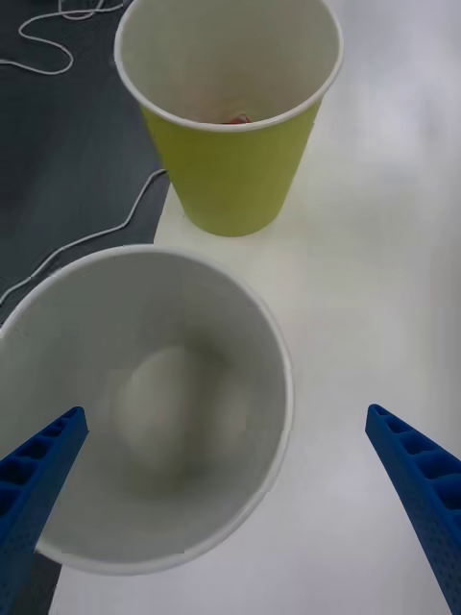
By how much does the camera's distance to the spot at pixel column 74, row 86 exceed its distance to the gray bin at column 143, row 414? Report lengths in centimetres.
Relative to the gray bin at column 143, row 414, the spot at pixel column 74, row 86 is further back by 121.7 centimeters.

Along the viewing direction, how far away is the spot at pixel column 184, row 140? Report lengths in centimetres.
As far as I can tell, the spot at pixel column 184, row 140 is 32.8 centimeters from the camera.

Under 70 centimeters from the camera, the spot at pixel column 278, row 149?
Yes.

Is the spot at pixel column 335, row 1 set back farther from the camera than the green bin at column 235, row 184?
Yes.

For the spot at pixel column 267, row 64 and the spot at pixel column 30, row 67, which is farther from the camera?
Depth comparison of the spot at pixel column 267, row 64 and the spot at pixel column 30, row 67: the farther is the spot at pixel column 30, row 67.

depth of the spot at pixel column 360, row 190
Report lengths in centimetres.
The z-distance from the camera to the spot at pixel column 360, row 190 is 55.8 centimeters.

